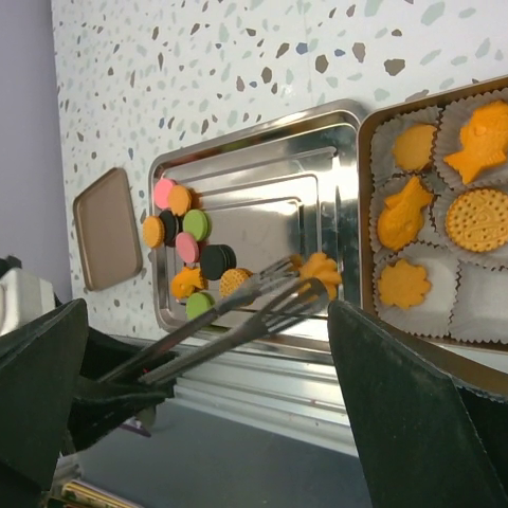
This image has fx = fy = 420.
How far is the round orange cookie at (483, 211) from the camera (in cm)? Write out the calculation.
Real size ≈ 4.7 cm
Endpoints: (483, 188), (483, 251)
Size in pixels = 251 - 188 = 63 px
Depth = focal length × real size / size in pixels = 420 × 4.7 / 63 = 31.3 cm
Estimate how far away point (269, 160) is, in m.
0.475
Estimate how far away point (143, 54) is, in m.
0.638
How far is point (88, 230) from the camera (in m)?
0.790
